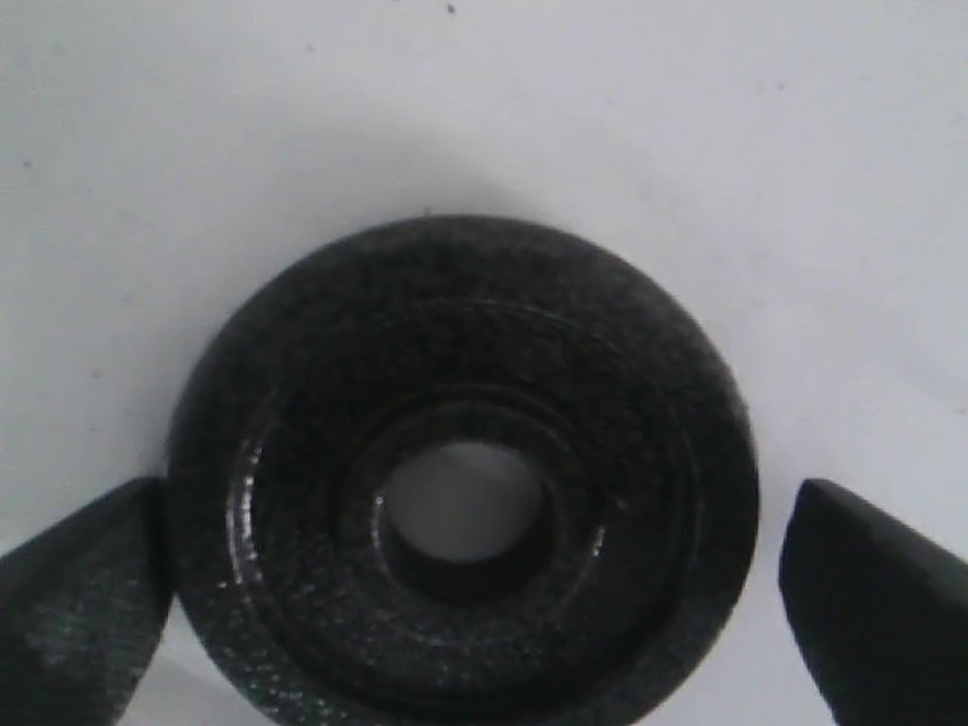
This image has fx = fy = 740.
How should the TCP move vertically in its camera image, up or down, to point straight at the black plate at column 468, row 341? Seen from the hand camera, aiming at the black plate at column 468, row 341 calls for a shift up.
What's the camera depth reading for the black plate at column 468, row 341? The distance from the camera to the black plate at column 468, row 341 comes out to 10.4cm.
